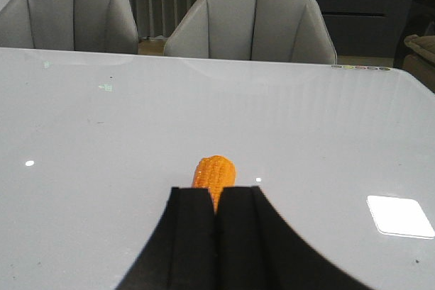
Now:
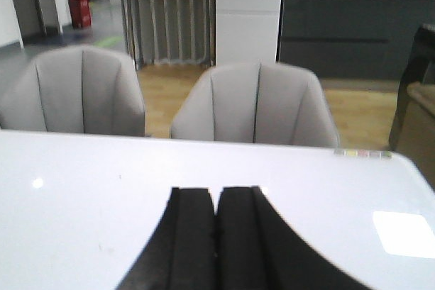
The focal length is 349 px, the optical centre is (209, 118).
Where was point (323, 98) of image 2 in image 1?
[321, 20]
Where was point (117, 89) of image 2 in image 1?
[109, 15]
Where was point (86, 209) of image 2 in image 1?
[75, 95]
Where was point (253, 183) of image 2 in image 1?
[249, 82]
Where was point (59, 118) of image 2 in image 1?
[49, 48]
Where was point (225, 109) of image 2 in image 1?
[221, 33]
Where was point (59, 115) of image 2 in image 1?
[49, 45]
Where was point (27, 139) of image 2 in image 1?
[15, 50]
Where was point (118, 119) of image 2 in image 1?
[111, 48]
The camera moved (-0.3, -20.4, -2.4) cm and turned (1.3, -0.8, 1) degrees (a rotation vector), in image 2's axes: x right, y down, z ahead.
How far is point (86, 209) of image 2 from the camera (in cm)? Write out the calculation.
In image 1: (75, 95)
Lens distortion: small
Without the rotation = (75, 95) rotated by (-1.3, 0.8, -1) degrees = (80, 105)
Shift in y = 105 - 209 = -104 px
Pixels from centre = 105 - 118 = -13 px
Depth = (focal length × move down - pixels from centre × move ahead) / shift = (349 × (-20.4) - (-13) × (-2.4)) / (-104) = (-7119.6 - 31.2) / (-104) = -7150.8 / (-104) = 68.8 cm
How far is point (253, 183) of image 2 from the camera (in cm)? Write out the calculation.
In image 1: (249, 82)
Lens distortion: small
Without the rotation = (249, 82) rotated by (-1.3, 0.8, -1) degrees = (253, 89)
Shift in y = 89 - 183 = -94 px
Pixels from centre = 89 - 118 = -29 px
Depth = (focal length × move down - pixels from centre × move ahead) / shift = (349 × (-20.4) - (-29) × (-2.4)) / (-94) = (-7119.6 - 69.6) / (-94) = -7189.2 / (-94) = 76.5 cm
